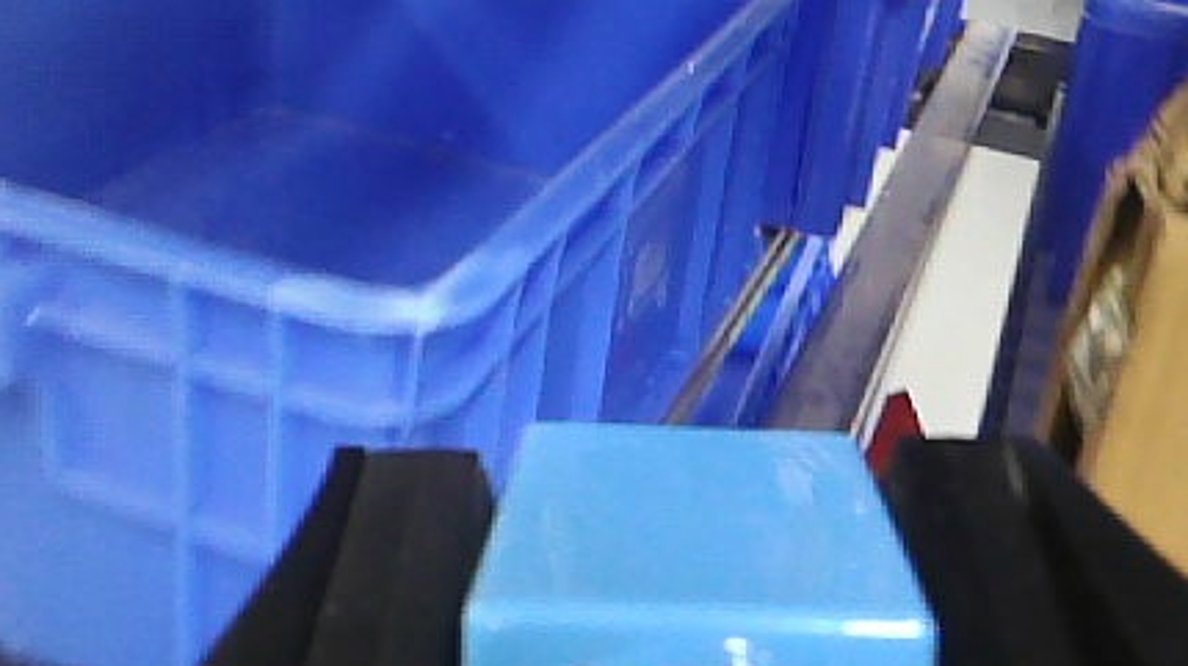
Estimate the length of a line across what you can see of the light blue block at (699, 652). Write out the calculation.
Real span ~ 3.0 cm
Opposite edges: (462, 652), (935, 652)
Apparent span = 935 - 462 = 473 px
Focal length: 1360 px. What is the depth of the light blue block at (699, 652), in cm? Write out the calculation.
Depth = focal length * real span / apparent span = 1360 * 3.0 / 473 = 8.6 cm
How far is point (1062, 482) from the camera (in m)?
0.11
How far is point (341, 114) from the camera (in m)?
0.79
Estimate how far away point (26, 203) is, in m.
0.34
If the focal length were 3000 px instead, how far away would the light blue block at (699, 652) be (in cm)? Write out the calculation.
Depth = focal length * real span / apparent span = 3000 * 3.0 / 473 = 19.0 cm
